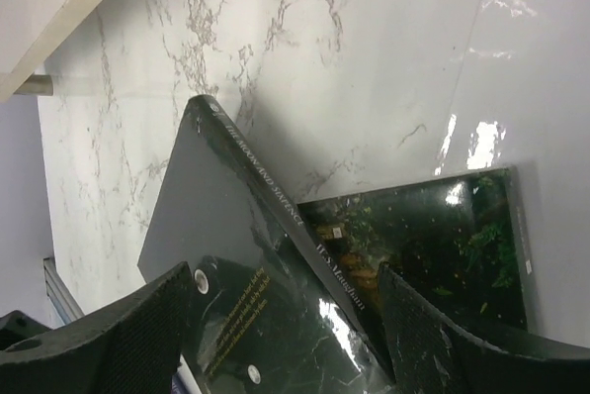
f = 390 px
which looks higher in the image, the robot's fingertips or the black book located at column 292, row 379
The robot's fingertips are higher in the image.
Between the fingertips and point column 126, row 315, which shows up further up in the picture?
The fingertips are further up in the picture.
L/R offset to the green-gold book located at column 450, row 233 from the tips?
Should be 5.6 cm right.
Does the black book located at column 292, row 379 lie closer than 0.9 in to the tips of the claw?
No.
